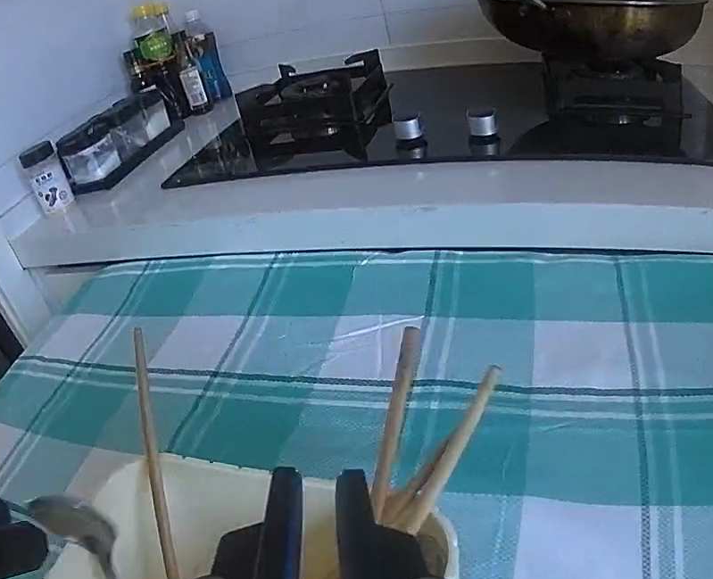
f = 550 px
camera range to the point at (475, 505): 12 inches
the point at (408, 244) distance to camera: 21 inches
the point at (692, 514) z distance from camera: 11 inches
depth at the point at (493, 429): 14 inches
estimated depth of the point at (607, 169): 20 inches
